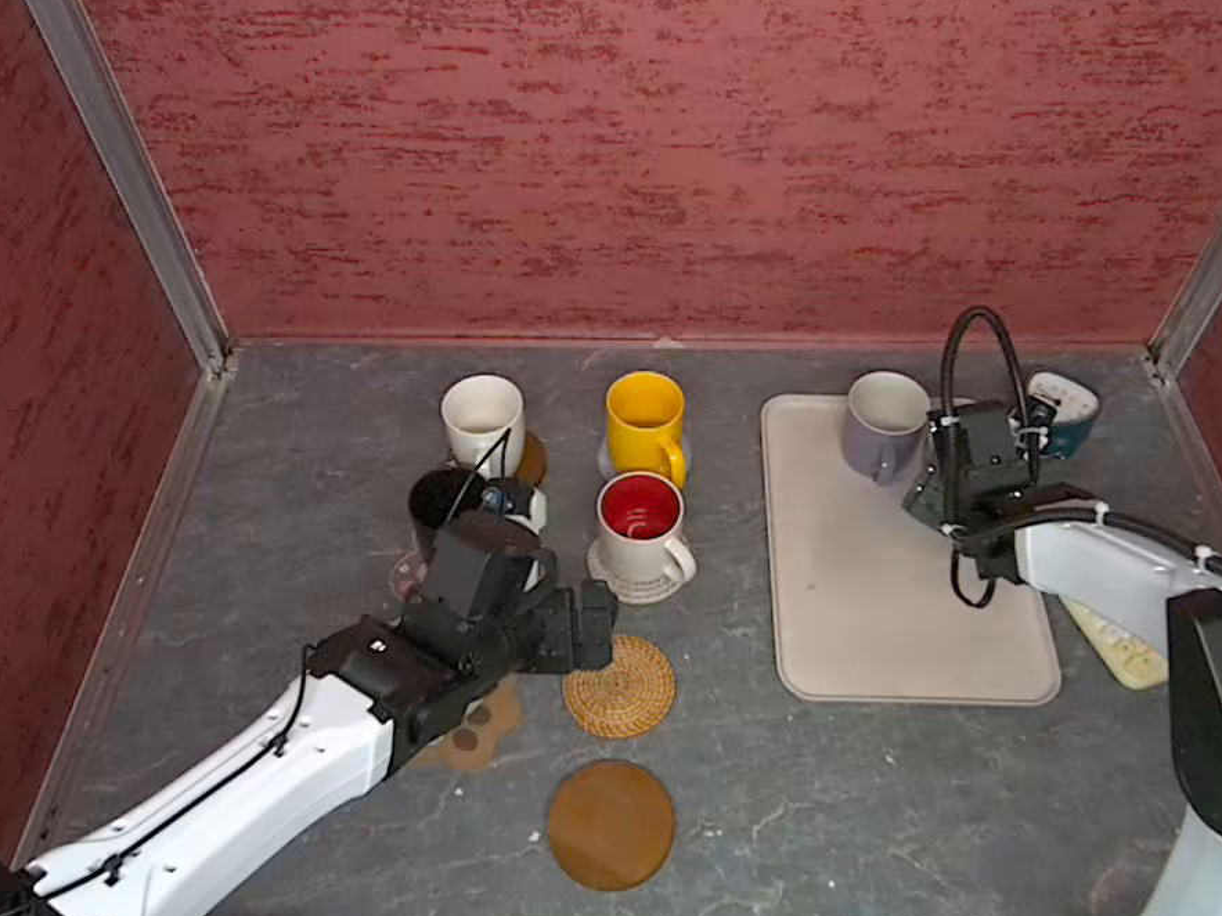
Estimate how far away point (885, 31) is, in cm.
94.4
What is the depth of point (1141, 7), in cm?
93.0
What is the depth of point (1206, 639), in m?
0.51
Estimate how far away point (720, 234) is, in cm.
113.1
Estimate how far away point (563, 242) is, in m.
1.15
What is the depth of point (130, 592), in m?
1.08
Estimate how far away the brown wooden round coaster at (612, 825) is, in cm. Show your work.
Real size ≈ 10.7 cm
Opposite edges: (612, 760), (612, 890)
Size in the image = 890 − 760 = 130 px
Focal length ≈ 1000 px
Depth = focal length × real size / size in the image = 1000 × 10.7 / 130 = 82.3 cm
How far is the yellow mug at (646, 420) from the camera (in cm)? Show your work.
Real size ≈ 11.6 cm
Opposite edges: (646, 365), (646, 475)
Size in the image = 475 − 365 = 110 px
Depth = focal length × real size / size in the image = 1000 × 11.6 / 110 = 105.5 cm
